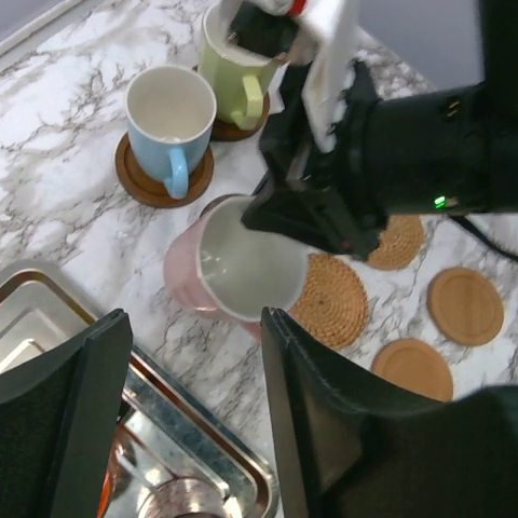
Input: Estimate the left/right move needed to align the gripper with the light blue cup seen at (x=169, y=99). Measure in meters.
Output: left 0.035 meters
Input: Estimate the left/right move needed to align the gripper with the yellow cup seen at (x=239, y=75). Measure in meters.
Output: right 0.032 meters
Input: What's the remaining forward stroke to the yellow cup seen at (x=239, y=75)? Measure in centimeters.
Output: 31.2 centimeters
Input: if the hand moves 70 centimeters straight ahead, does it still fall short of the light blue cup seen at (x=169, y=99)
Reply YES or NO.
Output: NO
